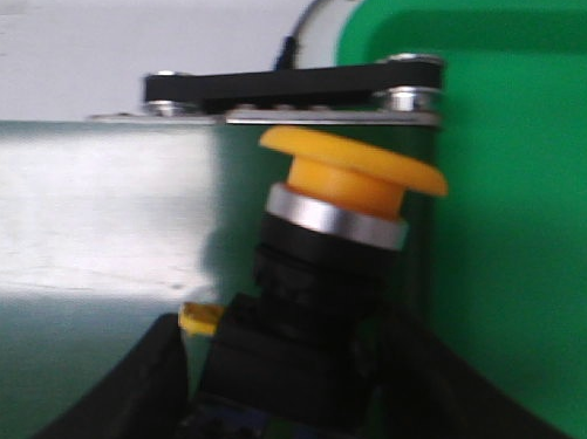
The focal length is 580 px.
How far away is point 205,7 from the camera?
11.00 inches

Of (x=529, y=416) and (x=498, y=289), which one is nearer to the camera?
(x=529, y=416)

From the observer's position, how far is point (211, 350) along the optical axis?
0.317ft

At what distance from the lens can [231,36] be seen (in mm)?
278

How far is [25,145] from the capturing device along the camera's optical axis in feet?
0.627

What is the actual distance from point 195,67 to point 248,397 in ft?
0.673

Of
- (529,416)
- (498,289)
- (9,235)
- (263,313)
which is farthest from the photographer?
(498,289)

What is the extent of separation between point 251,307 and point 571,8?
20.2 centimetres

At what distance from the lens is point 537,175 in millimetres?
266

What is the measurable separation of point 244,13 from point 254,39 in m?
0.014

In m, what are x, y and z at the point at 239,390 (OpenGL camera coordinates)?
(-0.008, -0.026, -0.090)

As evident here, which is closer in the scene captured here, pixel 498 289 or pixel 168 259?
pixel 168 259

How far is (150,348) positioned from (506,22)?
21.1 centimetres

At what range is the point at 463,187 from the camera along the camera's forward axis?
26.3cm

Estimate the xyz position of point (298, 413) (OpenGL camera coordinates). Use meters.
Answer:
(0.001, -0.032, -0.098)

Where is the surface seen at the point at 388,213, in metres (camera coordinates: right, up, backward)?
(0.018, 0.001, -0.108)

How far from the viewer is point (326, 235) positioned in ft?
0.334

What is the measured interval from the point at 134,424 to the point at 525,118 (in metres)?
0.237

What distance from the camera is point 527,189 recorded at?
266 millimetres

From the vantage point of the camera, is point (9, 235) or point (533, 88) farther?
point (533, 88)

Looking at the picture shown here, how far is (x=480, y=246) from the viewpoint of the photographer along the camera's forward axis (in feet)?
0.862

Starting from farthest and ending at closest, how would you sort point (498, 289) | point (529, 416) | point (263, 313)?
point (498, 289) > point (263, 313) > point (529, 416)
